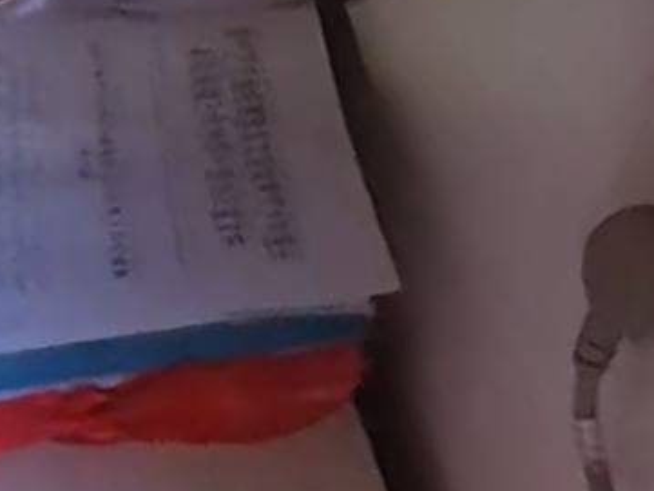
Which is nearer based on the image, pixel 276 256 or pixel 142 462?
pixel 276 256

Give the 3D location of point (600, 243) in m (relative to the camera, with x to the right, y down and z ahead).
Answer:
(0.089, -0.001, 0.379)

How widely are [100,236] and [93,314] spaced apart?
38 mm

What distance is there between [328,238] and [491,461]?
0.14 m

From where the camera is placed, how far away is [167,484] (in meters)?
0.61

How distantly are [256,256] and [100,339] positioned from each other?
8.4 cm

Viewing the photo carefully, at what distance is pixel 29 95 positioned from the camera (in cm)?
57.8

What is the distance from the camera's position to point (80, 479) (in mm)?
601

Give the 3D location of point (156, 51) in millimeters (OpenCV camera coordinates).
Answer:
(-89, -101, 594)

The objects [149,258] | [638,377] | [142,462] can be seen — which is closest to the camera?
[638,377]

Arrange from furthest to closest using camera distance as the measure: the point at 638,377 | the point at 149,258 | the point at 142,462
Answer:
the point at 142,462
the point at 149,258
the point at 638,377

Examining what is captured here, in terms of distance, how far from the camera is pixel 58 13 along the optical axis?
0.58 meters

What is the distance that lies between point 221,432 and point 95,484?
0.07 meters

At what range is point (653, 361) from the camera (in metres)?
0.39

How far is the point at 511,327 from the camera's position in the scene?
0.56 metres

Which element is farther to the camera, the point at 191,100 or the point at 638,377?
the point at 191,100

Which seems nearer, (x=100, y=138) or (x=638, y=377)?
(x=638, y=377)

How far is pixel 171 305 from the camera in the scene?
1.749 feet

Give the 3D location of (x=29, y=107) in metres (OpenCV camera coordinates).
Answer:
(-0.151, -0.070, 0.575)

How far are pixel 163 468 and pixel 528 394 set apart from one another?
197mm

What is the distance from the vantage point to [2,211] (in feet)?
1.78

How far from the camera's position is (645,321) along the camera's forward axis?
0.39m

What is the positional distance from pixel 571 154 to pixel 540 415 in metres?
0.13
